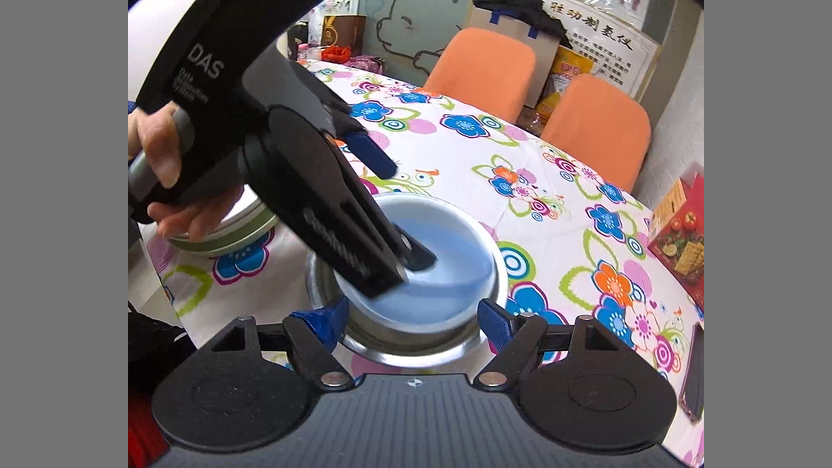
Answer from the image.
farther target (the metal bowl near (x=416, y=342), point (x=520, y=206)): Point (x=520, y=206)
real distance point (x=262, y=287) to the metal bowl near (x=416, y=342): 13.9cm
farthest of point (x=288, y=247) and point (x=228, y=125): Point (x=288, y=247)
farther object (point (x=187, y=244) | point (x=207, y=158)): Point (x=187, y=244)
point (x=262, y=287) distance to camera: 19.9cm
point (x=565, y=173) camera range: 39.7cm
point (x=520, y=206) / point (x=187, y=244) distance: 37.3cm
